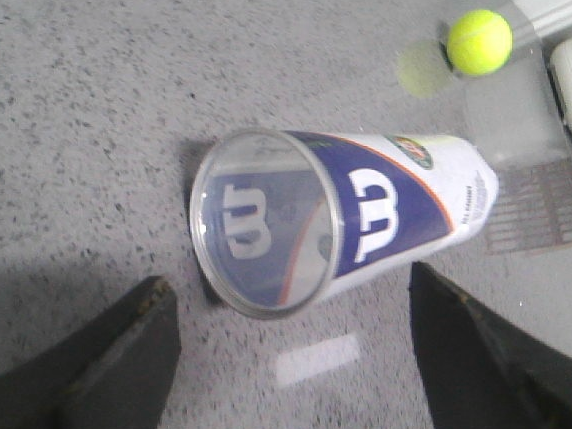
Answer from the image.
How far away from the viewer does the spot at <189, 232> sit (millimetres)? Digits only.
211

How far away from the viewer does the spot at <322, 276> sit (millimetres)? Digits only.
170

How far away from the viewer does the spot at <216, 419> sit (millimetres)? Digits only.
201

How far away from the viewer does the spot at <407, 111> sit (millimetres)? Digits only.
401

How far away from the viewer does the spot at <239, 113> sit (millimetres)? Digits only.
251

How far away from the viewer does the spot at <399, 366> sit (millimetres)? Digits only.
309

